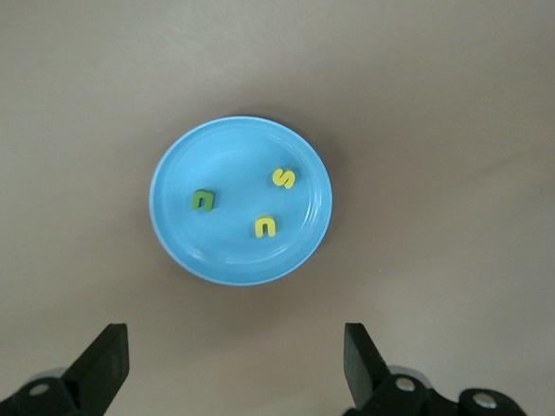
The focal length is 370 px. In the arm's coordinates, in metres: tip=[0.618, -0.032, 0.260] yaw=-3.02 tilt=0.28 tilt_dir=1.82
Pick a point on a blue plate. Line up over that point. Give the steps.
Blue plate: at (226, 157)
Going straight down, the gripper lands at: (241, 165)
Offset right in the image ≈ -0.016 m
Offset up in the image ≈ 0.009 m
Image right, in the arm's axes = (cos(yaw), sin(yaw)) = (cos(-3.02), sin(-3.02)) = (-0.993, -0.121)
Image up, in the arm's axes = (-sin(yaw), cos(yaw)) = (0.121, -0.993)
Move = offset right · image right + offset up · image up = -0.016 · (-0.993, -0.121) + 0.009 · (0.121, -0.993) = (0.017, -0.007) m
New position = tip + move = (0.618, -0.032) + (0.017, -0.007) = (0.635, -0.039) m
Length of the move = √(0.017² + (-0.007)²) = 0.018 m
Lined up already (within 0.02 m)? 0.018 < 0.02, so yes
